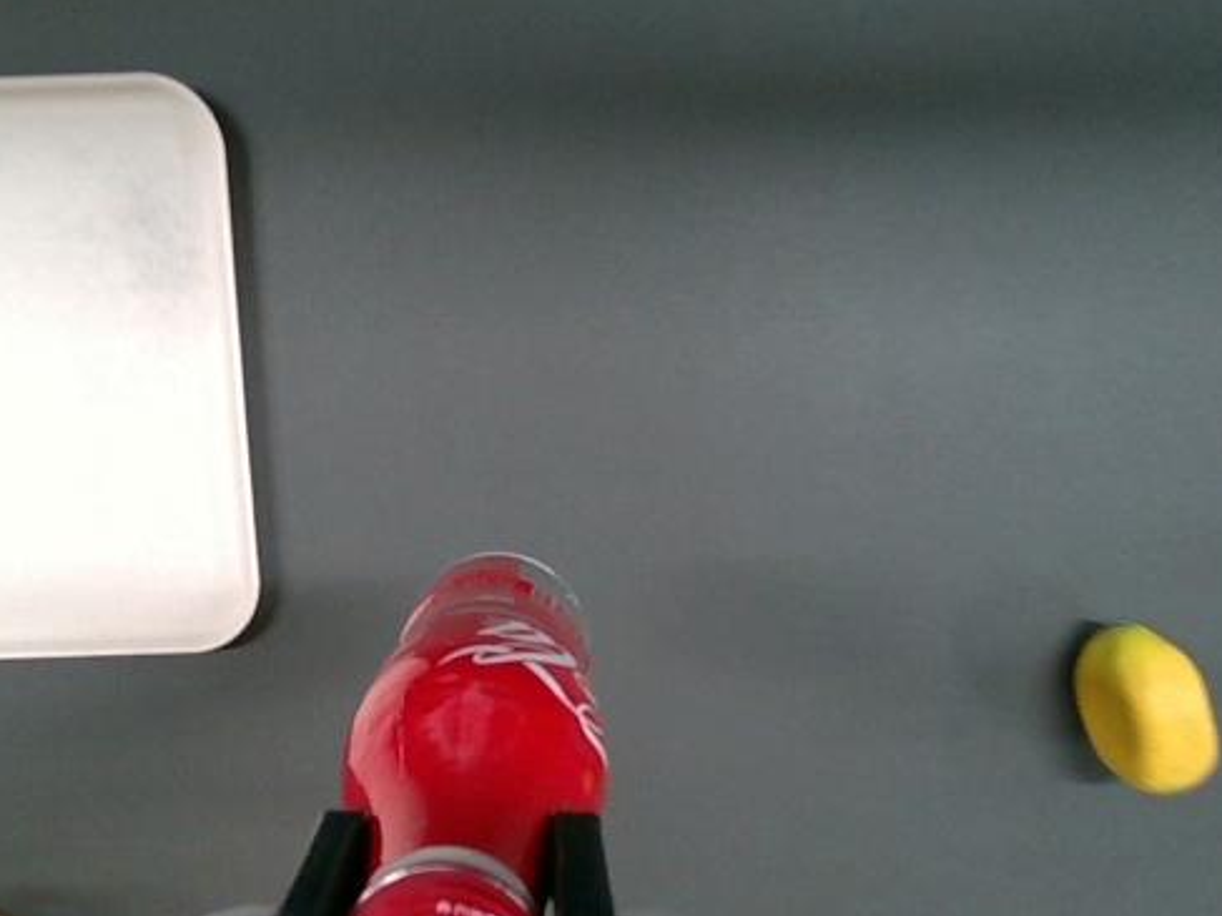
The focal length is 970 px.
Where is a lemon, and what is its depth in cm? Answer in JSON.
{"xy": [1147, 708], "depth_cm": 44.8}
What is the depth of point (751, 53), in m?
0.440
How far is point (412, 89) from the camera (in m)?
0.439
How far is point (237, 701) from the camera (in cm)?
49.0
